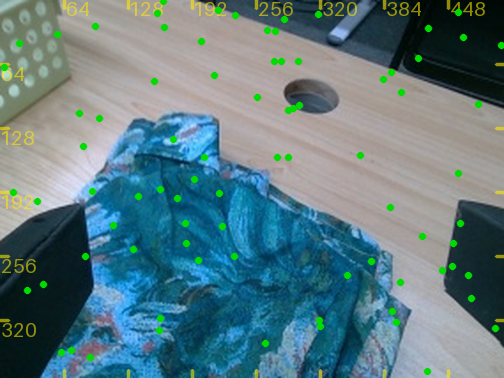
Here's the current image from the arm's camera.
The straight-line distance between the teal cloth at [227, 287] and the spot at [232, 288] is 0.3 cm.
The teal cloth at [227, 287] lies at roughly 21.0 cm from the camera.
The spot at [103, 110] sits 31.4 cm from the camera.
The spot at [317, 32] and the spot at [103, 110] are 157.1 cm apart.
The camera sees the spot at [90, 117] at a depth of 30.8 cm.
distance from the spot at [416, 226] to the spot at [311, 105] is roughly 14.8 cm
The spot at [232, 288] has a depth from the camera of 21.1 cm.
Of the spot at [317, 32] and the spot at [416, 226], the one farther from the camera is the spot at [317, 32].
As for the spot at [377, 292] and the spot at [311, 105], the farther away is the spot at [311, 105].
